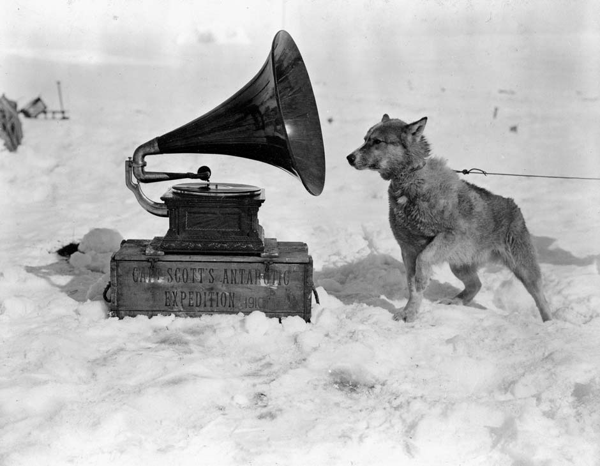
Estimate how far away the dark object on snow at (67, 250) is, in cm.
609.0
